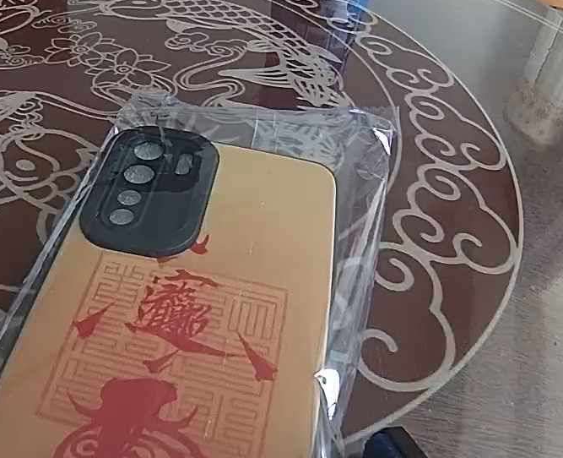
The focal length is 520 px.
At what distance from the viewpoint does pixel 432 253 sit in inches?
6.67

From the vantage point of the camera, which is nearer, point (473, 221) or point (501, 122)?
point (473, 221)

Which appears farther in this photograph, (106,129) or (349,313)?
(106,129)

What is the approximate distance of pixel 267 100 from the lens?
0.21 metres

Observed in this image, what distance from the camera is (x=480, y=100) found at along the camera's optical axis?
253 millimetres

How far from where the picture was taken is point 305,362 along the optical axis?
0.383 feet

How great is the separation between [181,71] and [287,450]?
163mm

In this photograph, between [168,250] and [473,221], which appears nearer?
[168,250]

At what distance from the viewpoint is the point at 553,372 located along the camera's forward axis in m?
0.15

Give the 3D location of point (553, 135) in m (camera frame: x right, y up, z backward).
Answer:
(0.151, 0.052, -0.252)

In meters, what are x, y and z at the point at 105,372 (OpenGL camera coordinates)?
(-0.037, -0.031, -0.104)

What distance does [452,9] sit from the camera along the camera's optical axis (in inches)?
13.54

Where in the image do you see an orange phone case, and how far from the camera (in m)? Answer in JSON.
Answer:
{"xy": [139, 445], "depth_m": 0.095}

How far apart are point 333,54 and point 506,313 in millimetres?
149

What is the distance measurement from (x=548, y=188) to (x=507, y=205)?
0.04 metres

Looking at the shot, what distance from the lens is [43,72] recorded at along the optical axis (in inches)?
7.72

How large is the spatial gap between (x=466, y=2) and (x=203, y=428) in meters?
0.38

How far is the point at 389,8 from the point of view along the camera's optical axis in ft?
1.02
